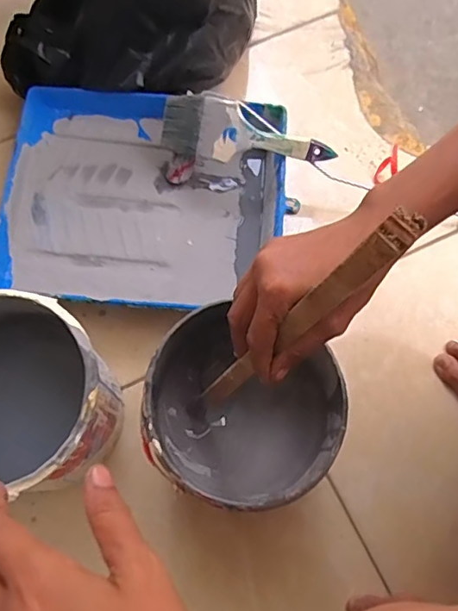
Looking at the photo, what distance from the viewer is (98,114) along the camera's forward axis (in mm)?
720

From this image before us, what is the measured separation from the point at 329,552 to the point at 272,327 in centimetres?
36.2

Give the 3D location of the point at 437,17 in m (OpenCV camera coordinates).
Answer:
(0.400, -0.552, 1.025)

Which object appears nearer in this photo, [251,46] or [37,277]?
[37,277]

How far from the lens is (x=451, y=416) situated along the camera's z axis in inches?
25.28

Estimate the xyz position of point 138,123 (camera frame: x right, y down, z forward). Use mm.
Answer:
(-125, -250, 723)

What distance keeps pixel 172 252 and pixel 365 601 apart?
0.462 m

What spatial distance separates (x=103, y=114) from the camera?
2.360 feet

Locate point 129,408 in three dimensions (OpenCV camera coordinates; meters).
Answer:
(-0.120, 0.124, 0.629)

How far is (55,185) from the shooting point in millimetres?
684

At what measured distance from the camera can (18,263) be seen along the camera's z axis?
0.646 m

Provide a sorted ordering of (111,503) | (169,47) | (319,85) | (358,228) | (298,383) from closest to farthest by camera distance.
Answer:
1. (111,503)
2. (358,228)
3. (298,383)
4. (169,47)
5. (319,85)

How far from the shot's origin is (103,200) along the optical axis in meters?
0.685

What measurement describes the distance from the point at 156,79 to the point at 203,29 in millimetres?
88

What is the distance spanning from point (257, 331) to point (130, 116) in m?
0.486

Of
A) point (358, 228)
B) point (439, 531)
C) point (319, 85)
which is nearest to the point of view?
point (358, 228)

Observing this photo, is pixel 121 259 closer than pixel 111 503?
No

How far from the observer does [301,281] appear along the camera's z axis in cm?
33.2

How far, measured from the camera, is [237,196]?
727 mm

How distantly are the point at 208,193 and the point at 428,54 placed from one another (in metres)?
0.569

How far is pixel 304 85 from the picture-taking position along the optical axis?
31.31 inches

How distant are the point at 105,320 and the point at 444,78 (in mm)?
763
